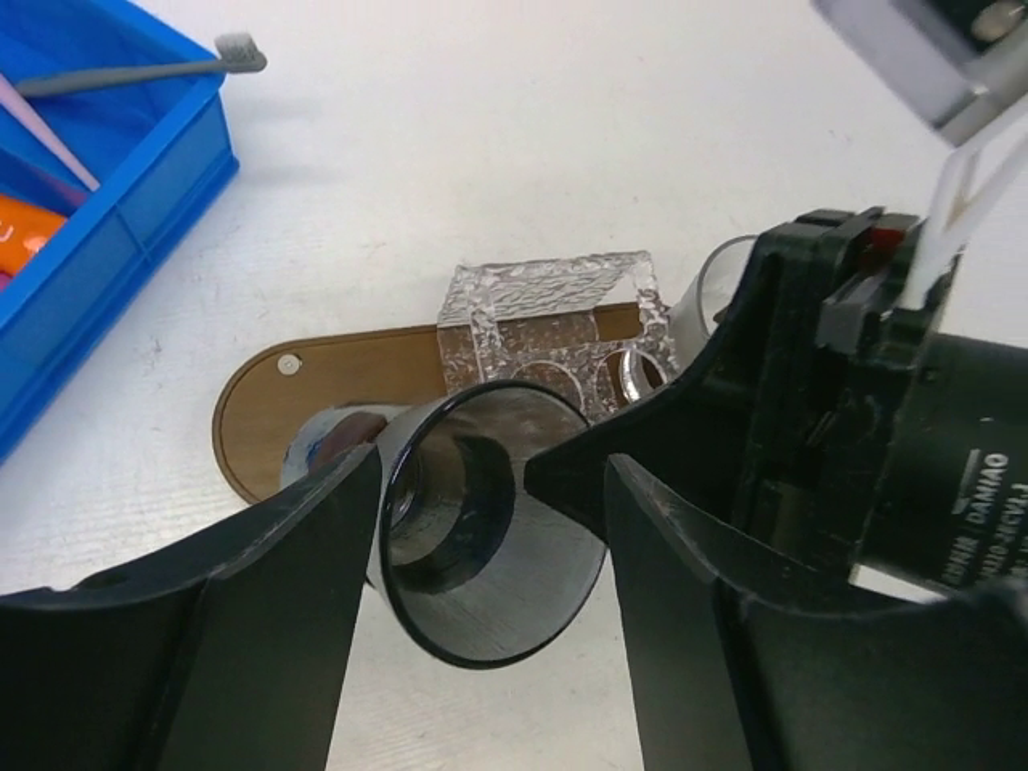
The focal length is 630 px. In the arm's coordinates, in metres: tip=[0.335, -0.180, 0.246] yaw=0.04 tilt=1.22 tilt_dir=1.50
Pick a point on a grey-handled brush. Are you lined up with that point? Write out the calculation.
Grey-handled brush: at (241, 55)
Spot straight below the gripper: (429, 515)
Gap right in the picture ≈ -0.099 m
Gap up in the picture ≈ 0.211 m
Picture right, in the arm's axes = (cos(yaw), sin(yaw)) = (cos(0.04), sin(0.04)) = (0.999, 0.040)
Picture up, in the arm's axes = (-sin(yaw), cos(yaw)) = (-0.040, 0.999)
Move = gap right × picture right + gap up × picture up = -0.099 × (0.999, 0.040) + 0.211 × (-0.040, 0.999) = (-0.107, 0.207) m
New position = tip + move = (0.335, -0.180) + (-0.107, 0.207) = (0.228, 0.027) m
Distance to move = √((-0.107)² + 0.207²) = 0.233 m
Lined up (within 0.02 m)? 0.233 ≥ 0.02, so no
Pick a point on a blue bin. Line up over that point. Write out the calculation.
Blue bin: at (151, 140)
Spot straight below the gripper: (429, 515)
Gap right in the picture ≈ -0.138 m
Gap up in the picture ≈ 0.176 m
Picture right, in the arm's axes = (cos(yaw), sin(yaw)) = (cos(0.04), sin(0.04)) = (0.999, 0.040)
Picture up, in the arm's axes = (-sin(yaw), cos(yaw)) = (-0.040, 0.999)
Move = gap right × picture right + gap up × picture up = -0.138 × (0.999, 0.040) + 0.176 × (-0.040, 0.999) = (-0.145, 0.170) m
New position = tip + move = (0.335, -0.180) + (-0.145, 0.170) = (0.190, -0.010) m
Distance to move = √((-0.145)² + 0.170²) = 0.223 m
Lined up to begin with (within 0.02 m)? 0.223 ≥ 0.02, so no
